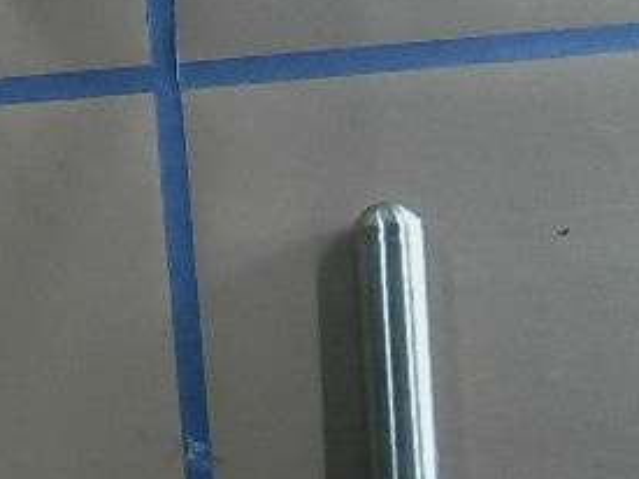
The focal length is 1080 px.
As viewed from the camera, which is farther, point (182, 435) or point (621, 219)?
point (621, 219)

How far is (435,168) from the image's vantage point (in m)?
0.395

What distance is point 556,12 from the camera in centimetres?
40.3

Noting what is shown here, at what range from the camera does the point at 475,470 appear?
0.391 metres

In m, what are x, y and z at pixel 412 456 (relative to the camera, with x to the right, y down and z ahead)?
(0.031, 0.074, 0.373)

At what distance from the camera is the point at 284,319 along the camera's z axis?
0.385 metres

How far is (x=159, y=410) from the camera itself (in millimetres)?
377

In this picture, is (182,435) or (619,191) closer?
(182,435)

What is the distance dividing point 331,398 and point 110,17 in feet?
0.513

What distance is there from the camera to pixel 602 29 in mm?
405

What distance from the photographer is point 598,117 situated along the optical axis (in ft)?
1.324

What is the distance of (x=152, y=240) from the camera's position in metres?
0.380

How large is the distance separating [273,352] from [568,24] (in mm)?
156

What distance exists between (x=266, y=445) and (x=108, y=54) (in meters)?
0.150

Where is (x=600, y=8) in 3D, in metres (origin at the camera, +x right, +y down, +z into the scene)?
(0.098, -0.082, 0.406)

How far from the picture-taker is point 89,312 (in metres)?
0.375

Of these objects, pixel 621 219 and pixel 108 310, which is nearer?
pixel 108 310

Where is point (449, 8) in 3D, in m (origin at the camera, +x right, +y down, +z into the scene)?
(0.045, -0.082, 0.399)

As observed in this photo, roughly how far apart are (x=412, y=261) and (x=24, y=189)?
0.138 m

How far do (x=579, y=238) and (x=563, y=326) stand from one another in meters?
0.032

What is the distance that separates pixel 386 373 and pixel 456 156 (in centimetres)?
8.2
